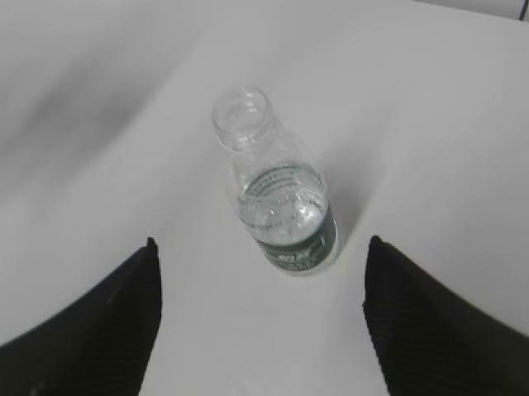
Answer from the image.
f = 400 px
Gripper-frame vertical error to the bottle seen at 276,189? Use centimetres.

3.2 down

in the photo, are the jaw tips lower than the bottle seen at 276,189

yes

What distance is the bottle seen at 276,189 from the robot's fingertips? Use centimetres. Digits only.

12.7

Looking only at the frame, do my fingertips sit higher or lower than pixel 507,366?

higher

